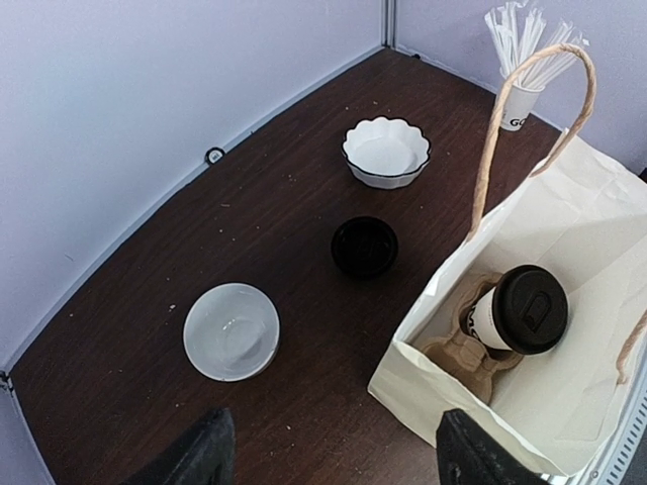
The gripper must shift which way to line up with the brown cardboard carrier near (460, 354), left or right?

Right.

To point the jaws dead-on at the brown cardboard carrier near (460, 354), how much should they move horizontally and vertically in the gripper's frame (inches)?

5.5 inches to the right and 6.3 inches down.

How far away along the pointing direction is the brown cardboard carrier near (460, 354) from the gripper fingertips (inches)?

8.3 inches.

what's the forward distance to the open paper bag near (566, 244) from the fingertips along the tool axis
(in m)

0.192 metres.

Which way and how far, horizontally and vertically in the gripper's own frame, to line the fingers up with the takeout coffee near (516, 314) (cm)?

16.5 centimetres to the right and 8.0 centimetres down.

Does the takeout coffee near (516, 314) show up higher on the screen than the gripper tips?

Yes.

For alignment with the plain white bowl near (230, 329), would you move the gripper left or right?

Left.

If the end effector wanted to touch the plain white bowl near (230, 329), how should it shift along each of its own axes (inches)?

5.2 inches to the left, 6.7 inches down and 10.5 inches forward.

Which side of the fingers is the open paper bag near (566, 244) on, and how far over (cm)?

22.1 centimetres to the right.

